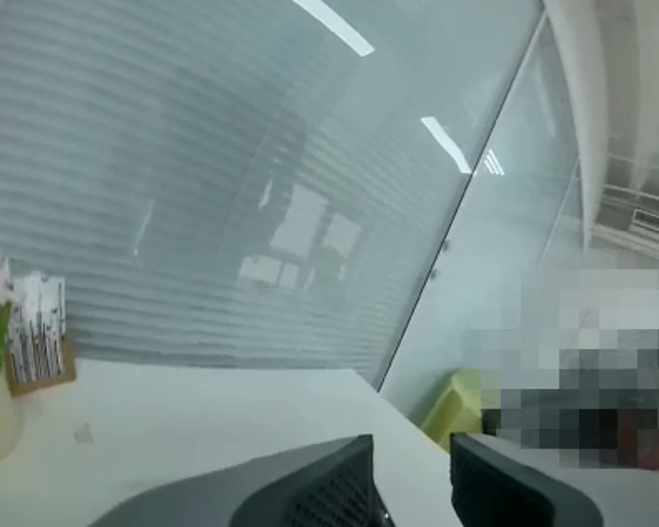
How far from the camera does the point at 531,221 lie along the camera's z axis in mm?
1009

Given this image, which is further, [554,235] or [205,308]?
[554,235]

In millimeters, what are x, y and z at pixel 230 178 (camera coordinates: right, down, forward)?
(-164, -139, 423)

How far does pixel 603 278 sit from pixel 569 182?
2065mm

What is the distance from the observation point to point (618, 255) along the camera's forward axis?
6.170ft

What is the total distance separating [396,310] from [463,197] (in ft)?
1.350

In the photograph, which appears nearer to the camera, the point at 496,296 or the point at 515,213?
the point at 515,213

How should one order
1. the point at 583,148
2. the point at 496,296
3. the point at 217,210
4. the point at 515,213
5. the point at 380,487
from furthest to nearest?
the point at 583,148
the point at 496,296
the point at 515,213
the point at 217,210
the point at 380,487

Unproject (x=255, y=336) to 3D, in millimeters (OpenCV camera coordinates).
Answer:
(-156, 144, 515)

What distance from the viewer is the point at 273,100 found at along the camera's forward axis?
414 mm

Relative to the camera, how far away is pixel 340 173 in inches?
20.08

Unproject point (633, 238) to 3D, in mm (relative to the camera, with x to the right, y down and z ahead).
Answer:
(3515, -541, 1649)

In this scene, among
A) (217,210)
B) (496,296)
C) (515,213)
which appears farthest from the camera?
(496,296)

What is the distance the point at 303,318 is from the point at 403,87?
21.93 inches

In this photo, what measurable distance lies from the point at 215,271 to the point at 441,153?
59.6 centimetres

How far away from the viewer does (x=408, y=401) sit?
0.868 m

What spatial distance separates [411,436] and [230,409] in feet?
1.137

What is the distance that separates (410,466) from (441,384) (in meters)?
0.791

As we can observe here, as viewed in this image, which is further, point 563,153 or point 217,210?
point 563,153

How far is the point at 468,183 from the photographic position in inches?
27.49

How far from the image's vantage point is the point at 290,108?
0.430 metres

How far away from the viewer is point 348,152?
0.504m

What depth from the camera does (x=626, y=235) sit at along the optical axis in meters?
1.722
